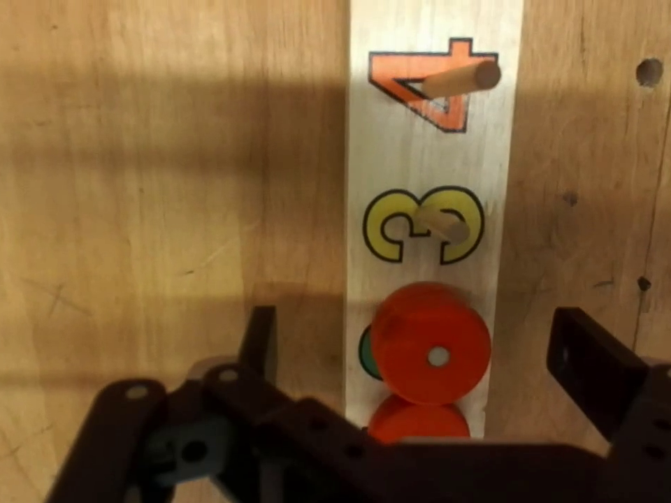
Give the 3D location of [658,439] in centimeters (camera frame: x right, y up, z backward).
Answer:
(5.5, -3.2, -8.9)

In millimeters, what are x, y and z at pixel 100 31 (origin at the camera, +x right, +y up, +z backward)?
(-73, 69, -159)

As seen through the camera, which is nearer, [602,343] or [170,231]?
[602,343]

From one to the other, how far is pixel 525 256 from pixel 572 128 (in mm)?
48

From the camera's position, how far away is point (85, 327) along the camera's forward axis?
18.1 cm

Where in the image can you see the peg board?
[421,157]

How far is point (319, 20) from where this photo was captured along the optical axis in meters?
0.165

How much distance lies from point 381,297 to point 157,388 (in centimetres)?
9.0

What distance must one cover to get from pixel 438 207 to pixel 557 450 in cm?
9.3

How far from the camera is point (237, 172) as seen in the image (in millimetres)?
174

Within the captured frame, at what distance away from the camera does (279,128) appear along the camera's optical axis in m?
0.172

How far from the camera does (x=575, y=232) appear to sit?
193 mm

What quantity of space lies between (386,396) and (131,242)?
10.6cm

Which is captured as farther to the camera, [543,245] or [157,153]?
[543,245]

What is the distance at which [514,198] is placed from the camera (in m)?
0.187

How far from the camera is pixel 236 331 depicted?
0.188 m

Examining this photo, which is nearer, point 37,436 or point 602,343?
point 602,343

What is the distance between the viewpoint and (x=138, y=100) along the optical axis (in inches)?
6.49
